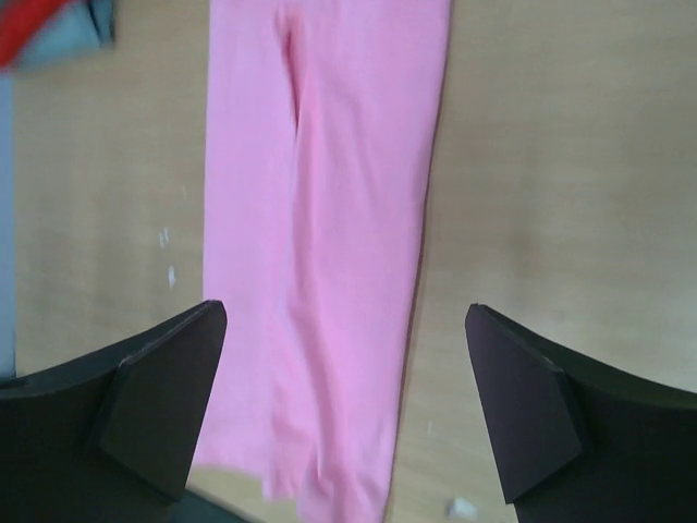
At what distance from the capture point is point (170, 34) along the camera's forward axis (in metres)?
0.437

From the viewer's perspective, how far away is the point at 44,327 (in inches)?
22.94

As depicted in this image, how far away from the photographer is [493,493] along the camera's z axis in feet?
0.979

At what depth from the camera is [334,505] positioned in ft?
1.188

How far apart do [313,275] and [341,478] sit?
0.173 metres

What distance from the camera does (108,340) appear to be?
51.1 cm

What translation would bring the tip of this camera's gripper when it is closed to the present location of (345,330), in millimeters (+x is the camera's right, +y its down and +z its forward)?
(-1, 39, 201)

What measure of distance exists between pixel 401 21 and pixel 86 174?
0.421 m

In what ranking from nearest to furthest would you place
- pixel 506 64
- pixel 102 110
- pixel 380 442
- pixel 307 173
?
pixel 506 64
pixel 380 442
pixel 307 173
pixel 102 110

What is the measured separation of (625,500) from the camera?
67 millimetres

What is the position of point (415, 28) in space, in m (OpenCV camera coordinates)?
(0.048, -0.170, 0.311)

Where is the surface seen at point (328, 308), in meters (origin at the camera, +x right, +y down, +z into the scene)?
(-0.018, 0.040, 0.357)

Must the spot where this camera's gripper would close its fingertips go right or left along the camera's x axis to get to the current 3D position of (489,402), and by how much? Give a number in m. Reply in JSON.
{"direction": "right", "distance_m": 0.044}

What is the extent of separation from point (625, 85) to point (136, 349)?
0.290 meters

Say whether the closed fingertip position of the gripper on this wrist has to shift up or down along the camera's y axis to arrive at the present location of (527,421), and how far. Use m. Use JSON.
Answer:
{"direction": "down", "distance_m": 0.019}

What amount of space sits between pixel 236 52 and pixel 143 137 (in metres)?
0.153

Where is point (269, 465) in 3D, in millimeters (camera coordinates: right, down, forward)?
(-75, 191, 396)

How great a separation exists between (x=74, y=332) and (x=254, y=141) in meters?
0.371

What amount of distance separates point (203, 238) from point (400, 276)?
8.37 inches

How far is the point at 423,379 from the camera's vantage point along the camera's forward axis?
1.051ft

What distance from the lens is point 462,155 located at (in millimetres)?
299

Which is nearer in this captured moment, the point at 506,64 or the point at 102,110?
the point at 506,64

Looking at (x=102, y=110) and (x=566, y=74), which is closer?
(x=566, y=74)

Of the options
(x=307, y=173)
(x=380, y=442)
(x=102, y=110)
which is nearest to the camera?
(x=380, y=442)

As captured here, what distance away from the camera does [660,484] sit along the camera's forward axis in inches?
2.34

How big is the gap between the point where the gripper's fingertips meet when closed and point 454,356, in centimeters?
18.4

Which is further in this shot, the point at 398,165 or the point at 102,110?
the point at 102,110
